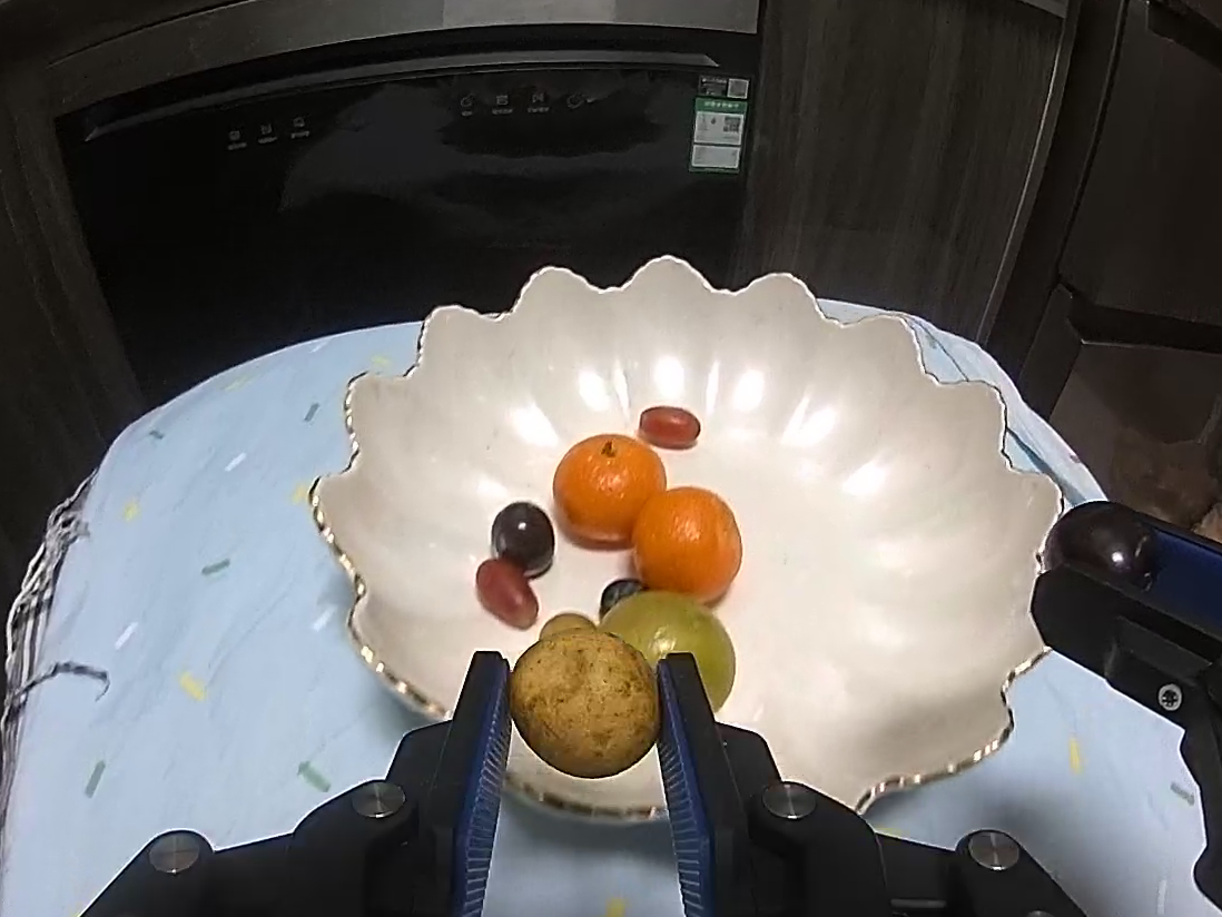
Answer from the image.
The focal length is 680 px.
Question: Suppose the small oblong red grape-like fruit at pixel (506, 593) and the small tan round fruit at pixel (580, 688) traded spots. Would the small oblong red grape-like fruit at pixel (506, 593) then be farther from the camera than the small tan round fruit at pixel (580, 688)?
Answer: No.

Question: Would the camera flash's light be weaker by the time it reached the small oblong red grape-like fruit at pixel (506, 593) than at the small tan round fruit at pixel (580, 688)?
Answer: Yes.

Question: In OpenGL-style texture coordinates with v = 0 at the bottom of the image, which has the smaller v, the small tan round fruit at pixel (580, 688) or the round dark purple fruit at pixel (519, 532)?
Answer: The small tan round fruit.

